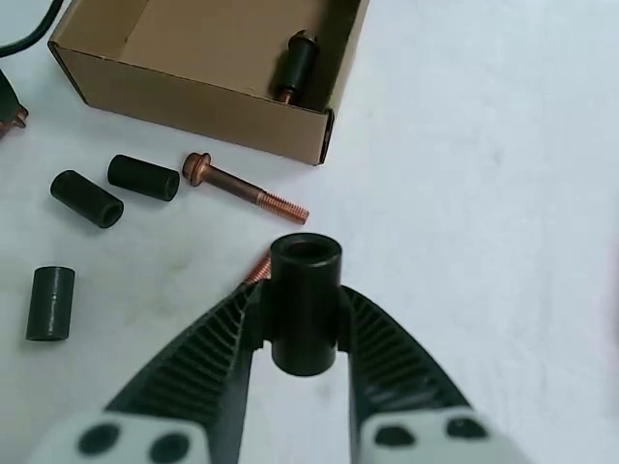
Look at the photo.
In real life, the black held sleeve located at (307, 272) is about 1.7 in long.
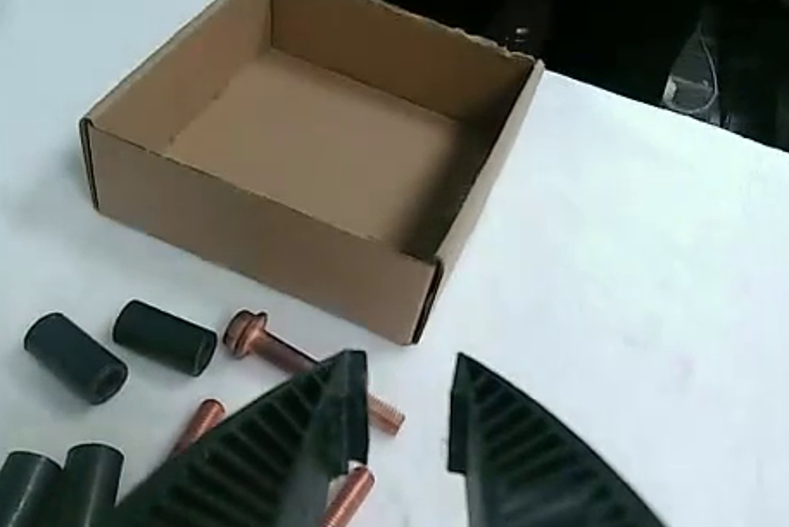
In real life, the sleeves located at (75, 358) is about 1.5 in long.
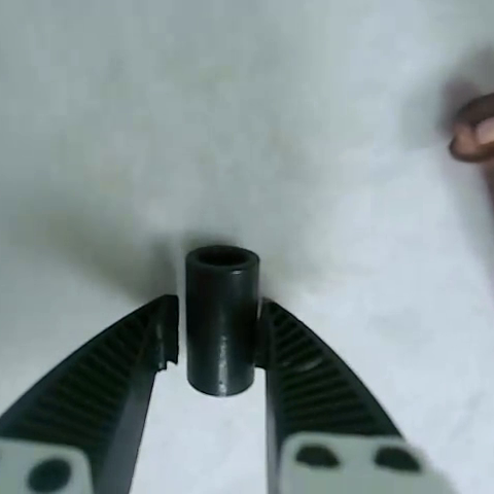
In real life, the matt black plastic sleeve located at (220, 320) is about 1.6 in long.
